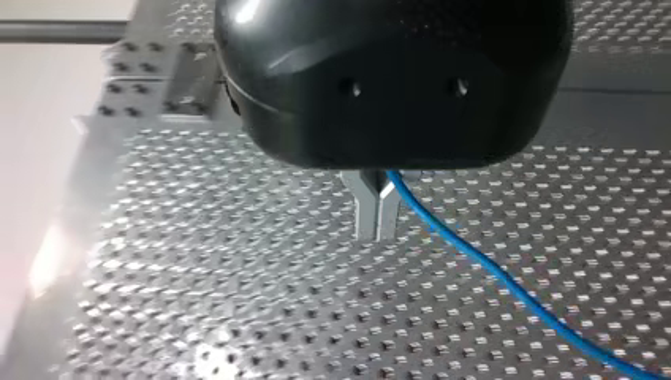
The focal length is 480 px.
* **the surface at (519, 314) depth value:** 375 millimeters
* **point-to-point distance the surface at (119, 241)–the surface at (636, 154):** 469 millimeters
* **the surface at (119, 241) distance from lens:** 432 millimeters
